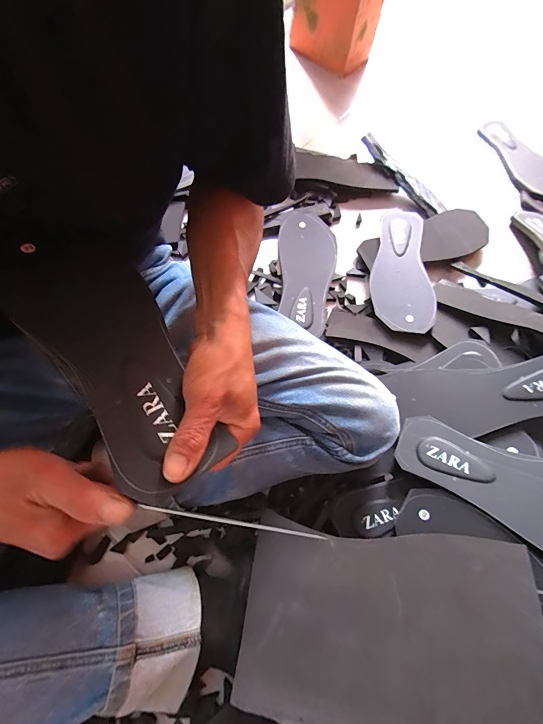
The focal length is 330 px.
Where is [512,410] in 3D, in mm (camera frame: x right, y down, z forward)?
(293, 59, 400)

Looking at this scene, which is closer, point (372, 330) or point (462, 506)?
point (462, 506)

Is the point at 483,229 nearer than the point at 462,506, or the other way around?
the point at 462,506

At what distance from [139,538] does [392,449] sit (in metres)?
0.341

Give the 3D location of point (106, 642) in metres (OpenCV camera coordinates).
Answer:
(-0.153, 0.259, 0.303)

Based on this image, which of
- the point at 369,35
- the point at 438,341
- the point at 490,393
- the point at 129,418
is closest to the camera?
the point at 129,418

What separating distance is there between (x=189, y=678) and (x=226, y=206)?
1.498ft

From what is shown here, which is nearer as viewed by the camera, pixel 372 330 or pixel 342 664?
pixel 342 664

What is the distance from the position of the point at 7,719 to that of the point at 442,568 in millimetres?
397

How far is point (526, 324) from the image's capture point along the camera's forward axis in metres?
0.466

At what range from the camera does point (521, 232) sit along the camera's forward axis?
62.8 cm

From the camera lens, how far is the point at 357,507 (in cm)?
40.5

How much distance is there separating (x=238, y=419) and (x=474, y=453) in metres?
0.300

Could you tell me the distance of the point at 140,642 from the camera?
0.309m

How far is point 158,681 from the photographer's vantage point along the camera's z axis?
1.005ft

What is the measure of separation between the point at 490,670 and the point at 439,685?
0.145ft

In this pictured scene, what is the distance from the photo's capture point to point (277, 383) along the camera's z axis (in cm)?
36.2

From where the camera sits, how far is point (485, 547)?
1.039ft

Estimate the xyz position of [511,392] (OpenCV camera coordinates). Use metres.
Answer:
(0.299, 0.038, 0.410)

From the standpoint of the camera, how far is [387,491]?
408 mm

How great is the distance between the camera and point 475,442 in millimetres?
386

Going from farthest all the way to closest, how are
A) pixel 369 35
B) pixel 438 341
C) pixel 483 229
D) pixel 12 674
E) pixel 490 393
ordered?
pixel 369 35 > pixel 483 229 > pixel 438 341 > pixel 490 393 > pixel 12 674

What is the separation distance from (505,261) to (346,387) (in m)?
0.562
